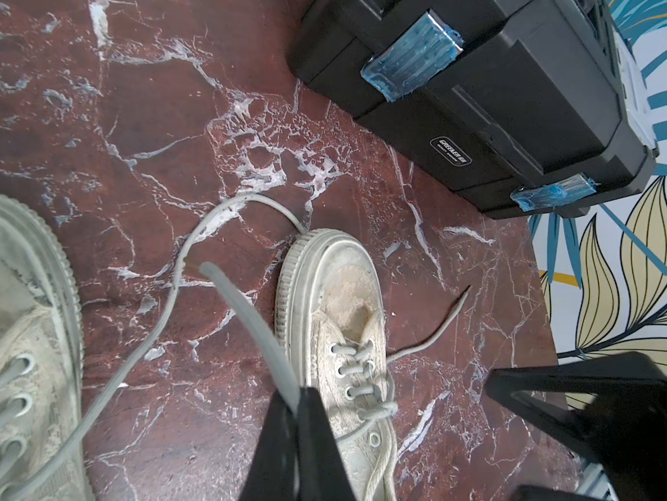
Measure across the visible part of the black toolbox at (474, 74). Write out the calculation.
Actual span ~ 32.6 cm
Opposite edges: (295, 74), (620, 74)
Span in the image = 620 - 295 = 325 px
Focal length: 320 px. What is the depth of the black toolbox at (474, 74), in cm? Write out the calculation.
Depth = focal length * actual span / span in the image = 320 * 32.6 / 325 = 32.1 cm
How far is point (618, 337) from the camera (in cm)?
52.1
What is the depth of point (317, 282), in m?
0.249
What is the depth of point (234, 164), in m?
0.283
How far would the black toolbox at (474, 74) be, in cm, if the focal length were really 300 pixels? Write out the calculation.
Depth = focal length * actual span / span in the image = 300 * 32.6 / 325 = 30.1 cm
